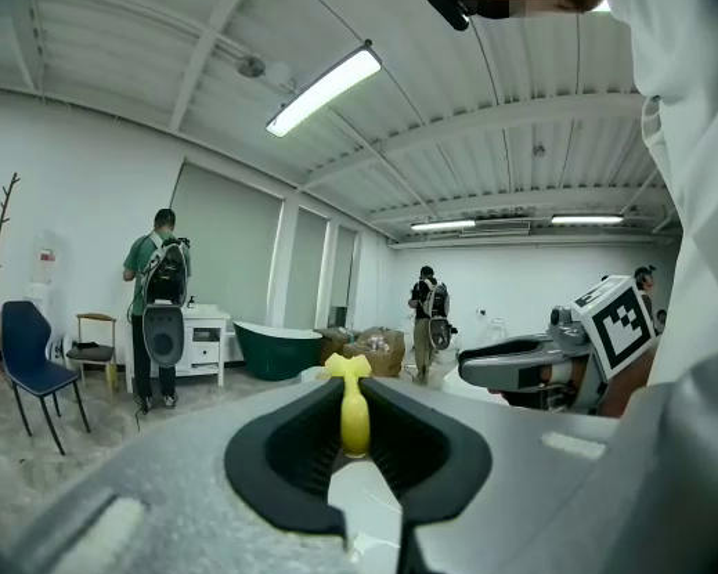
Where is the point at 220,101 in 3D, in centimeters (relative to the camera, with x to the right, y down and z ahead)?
(-139.2, -189.2, 141.0)

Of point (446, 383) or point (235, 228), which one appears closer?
point (446, 383)

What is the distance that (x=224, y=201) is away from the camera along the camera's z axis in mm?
2397

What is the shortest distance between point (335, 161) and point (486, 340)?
171.60 inches

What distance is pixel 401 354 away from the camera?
3.12 m

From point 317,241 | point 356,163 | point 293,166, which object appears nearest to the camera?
point 356,163

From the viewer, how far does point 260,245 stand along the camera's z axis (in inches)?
114.40

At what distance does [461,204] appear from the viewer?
3.13m

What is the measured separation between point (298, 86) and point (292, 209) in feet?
6.85

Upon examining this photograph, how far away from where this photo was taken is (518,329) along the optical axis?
3659mm

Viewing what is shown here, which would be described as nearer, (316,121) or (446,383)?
(446,383)

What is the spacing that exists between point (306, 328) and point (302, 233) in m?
1.70

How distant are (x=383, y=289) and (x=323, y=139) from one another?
12.326ft

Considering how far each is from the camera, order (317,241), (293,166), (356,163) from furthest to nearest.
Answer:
1. (317,241)
2. (293,166)
3. (356,163)

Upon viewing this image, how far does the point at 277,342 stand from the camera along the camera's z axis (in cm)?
234.4

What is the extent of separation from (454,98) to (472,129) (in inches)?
12.50

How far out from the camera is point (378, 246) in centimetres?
498.5

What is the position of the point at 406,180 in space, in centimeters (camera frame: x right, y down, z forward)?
(64.9, -143.6, 259.8)

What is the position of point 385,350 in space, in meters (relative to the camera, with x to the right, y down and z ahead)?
(0.369, 0.887, 2.839)

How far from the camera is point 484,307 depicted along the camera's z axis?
4.08 m

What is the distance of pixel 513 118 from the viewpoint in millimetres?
1229

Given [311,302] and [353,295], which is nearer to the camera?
[311,302]

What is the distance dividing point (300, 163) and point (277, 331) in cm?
243.0
